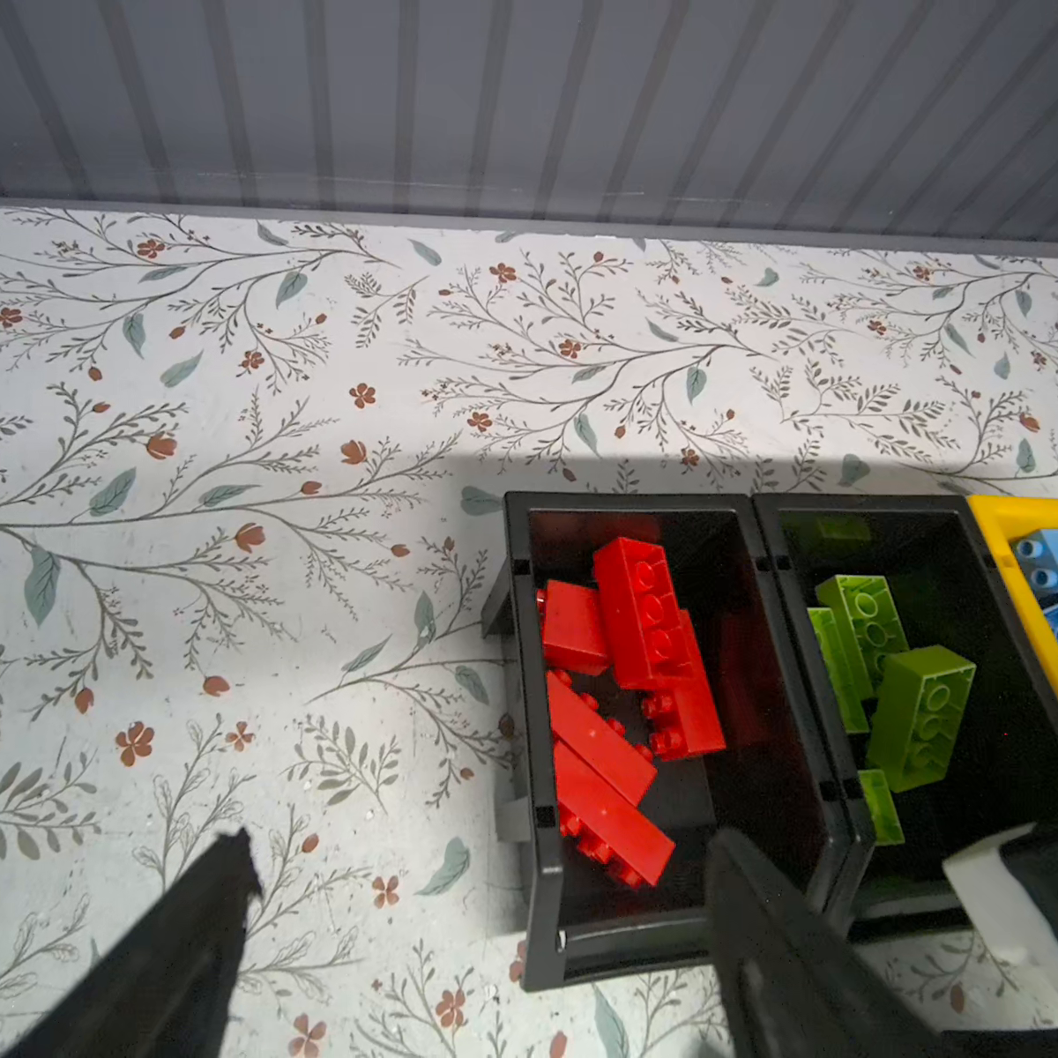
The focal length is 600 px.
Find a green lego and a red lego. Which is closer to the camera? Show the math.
Green lego: at (925, 689), depth ≈ 28.3 cm
Red lego: at (625, 843), depth ≈ 25.1 cm
Compare the depths: 25.1 < 28.3
Closer to the camera: red lego
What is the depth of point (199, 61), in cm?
36.7
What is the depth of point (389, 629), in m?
0.309
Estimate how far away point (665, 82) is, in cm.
41.4
